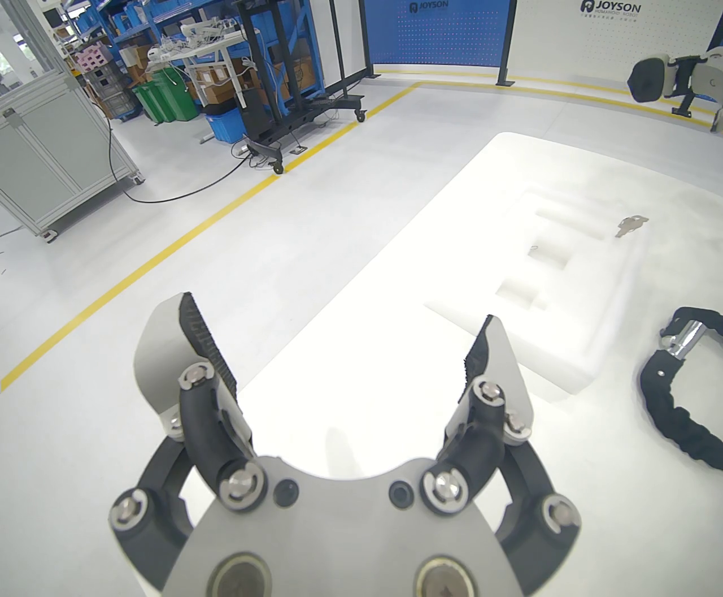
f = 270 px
The camera sees point (208, 316) at a depth of 1.2 m.
From the viewpoint of this photo, point (483, 252) is 0.4 m away.
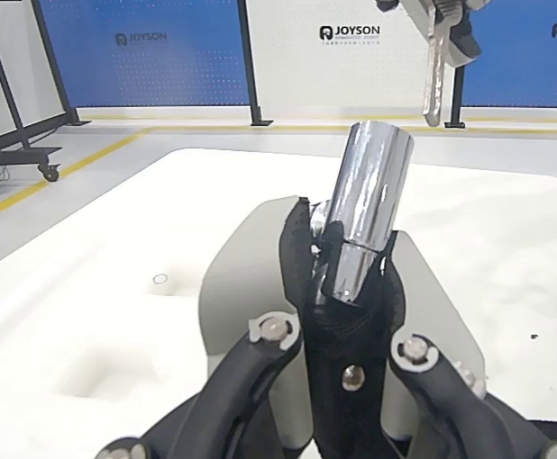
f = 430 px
The camera sees point (87, 335) at a depth of 0.3 m.
From the viewpoint of this photo, the chrome lock @ (366, 200) is 0.1 m away.
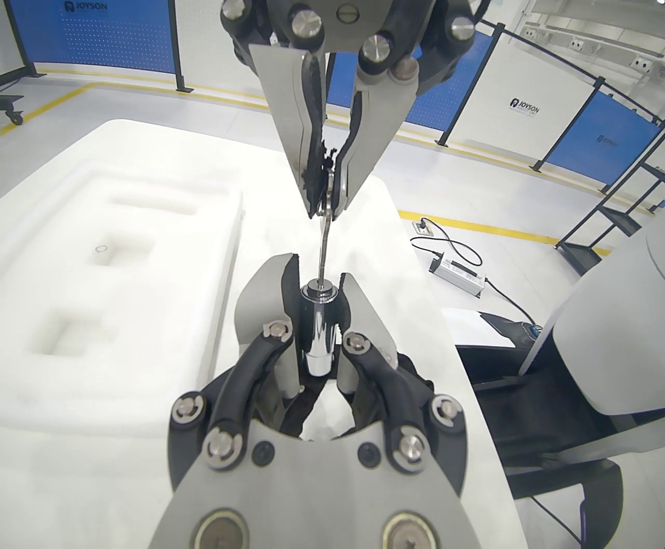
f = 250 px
The camera sees the lock @ (317, 325) at a depth of 0.1 m.
From the viewpoint of this photo, point (567, 68) is 2.3 m away.
